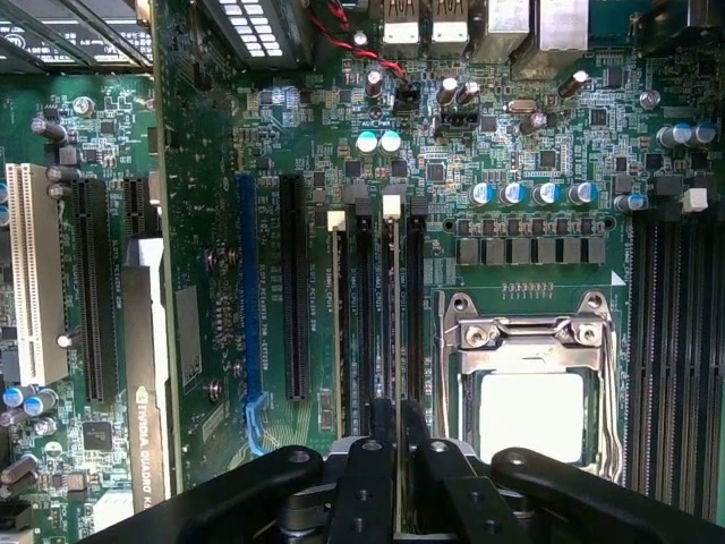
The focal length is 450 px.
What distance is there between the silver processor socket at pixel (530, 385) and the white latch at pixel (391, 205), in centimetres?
That's roughly 9.3cm.
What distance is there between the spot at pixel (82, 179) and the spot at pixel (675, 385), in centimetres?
That's roughly 25.7cm.
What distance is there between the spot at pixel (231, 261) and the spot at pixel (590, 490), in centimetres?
That's roughly 12.5cm.
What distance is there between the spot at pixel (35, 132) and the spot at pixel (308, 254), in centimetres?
That's roughly 11.4cm.
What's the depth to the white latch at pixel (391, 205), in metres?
That's 0.164m.
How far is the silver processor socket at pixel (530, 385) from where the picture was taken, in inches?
It's 7.1in away.
